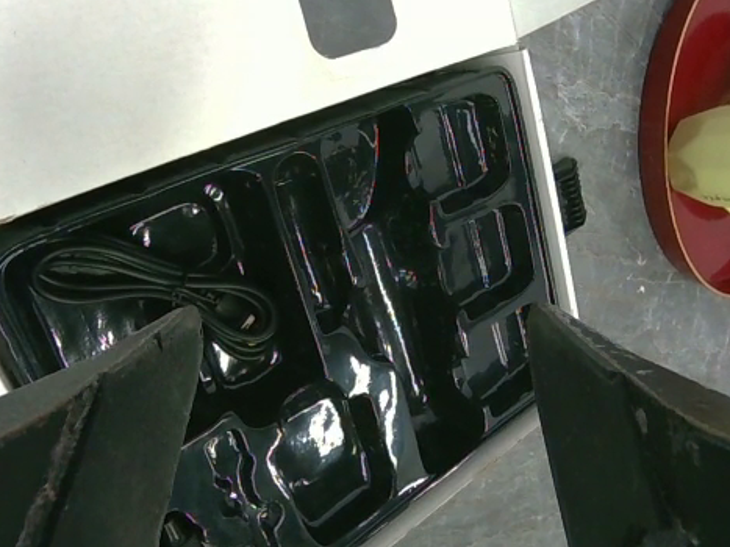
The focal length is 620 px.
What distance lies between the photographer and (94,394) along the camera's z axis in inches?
3.64

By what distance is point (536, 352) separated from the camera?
0.141 meters

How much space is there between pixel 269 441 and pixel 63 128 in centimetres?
15.3

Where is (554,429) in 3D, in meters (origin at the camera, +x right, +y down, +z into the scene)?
(0.039, 0.032, 0.128)

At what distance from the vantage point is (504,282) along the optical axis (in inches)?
13.32

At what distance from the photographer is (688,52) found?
1.578 feet

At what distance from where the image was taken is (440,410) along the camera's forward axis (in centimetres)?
33.6

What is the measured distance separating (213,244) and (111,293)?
4.4 cm

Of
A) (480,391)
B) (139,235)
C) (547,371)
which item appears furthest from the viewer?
(480,391)

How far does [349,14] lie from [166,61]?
0.079 m

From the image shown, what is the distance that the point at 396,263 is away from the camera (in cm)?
30.7

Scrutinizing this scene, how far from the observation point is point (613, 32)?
0.432 meters

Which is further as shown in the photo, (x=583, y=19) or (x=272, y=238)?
(x=583, y=19)

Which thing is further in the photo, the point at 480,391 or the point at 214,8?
the point at 480,391

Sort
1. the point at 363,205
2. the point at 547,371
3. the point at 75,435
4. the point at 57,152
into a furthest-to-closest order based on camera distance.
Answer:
the point at 363,205, the point at 57,152, the point at 547,371, the point at 75,435

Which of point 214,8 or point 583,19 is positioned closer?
point 214,8

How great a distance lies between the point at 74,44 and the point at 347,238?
0.445ft

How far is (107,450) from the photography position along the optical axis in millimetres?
96

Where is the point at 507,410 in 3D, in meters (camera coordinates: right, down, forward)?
(0.082, 0.078, 0.356)

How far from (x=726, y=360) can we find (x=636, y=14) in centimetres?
35.7

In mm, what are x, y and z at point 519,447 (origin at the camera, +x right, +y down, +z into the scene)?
(111, 125, 445)

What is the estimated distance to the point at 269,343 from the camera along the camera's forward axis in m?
0.268

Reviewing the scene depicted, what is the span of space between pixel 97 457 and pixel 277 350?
0.176 metres
